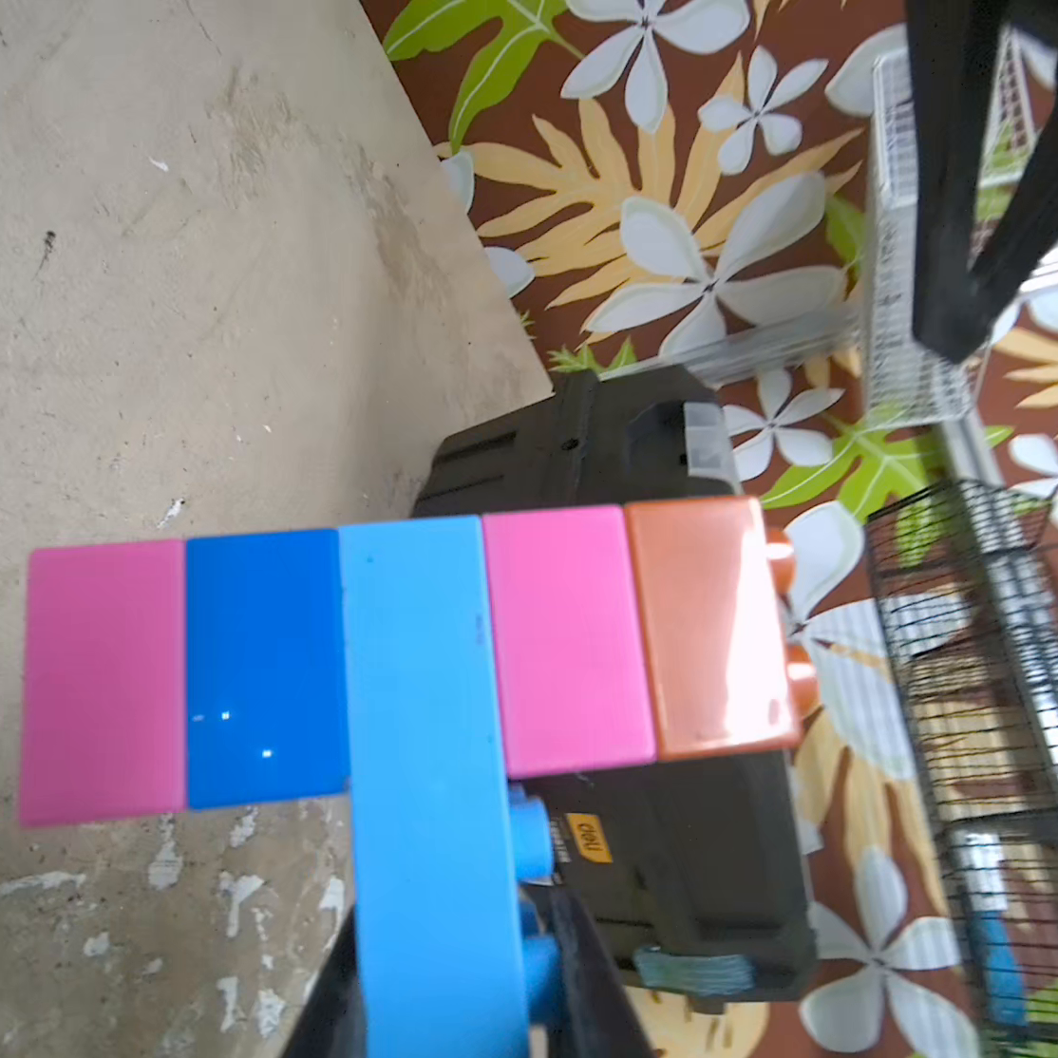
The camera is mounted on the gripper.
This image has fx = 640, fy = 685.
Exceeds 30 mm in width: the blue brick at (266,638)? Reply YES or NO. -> NO
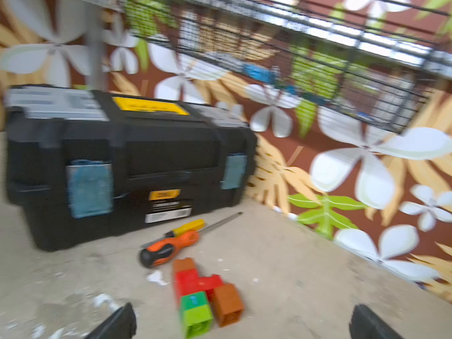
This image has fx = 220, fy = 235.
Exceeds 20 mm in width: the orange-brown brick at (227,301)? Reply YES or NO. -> YES
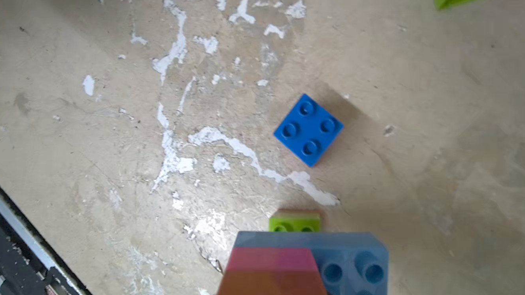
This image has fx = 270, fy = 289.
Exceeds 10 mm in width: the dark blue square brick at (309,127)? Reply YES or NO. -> YES
